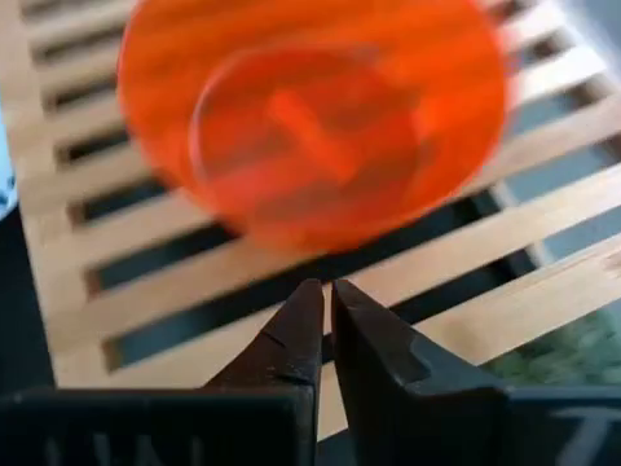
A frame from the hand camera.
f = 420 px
farther from camera (the point at 61,333 vs the point at 589,128) ... point at 589,128
nearer to lens (the point at 554,110 / the point at 110,244) ... point at 110,244
the point at 487,291 depth value (centimeters) ... 15
the point at 395,369 depth estimate (centimeters) ... 6
the point at 32,83 to the point at 487,291 dist (centimeters) ... 19
depth reading for the point at 32,83 (centimeters) ... 17
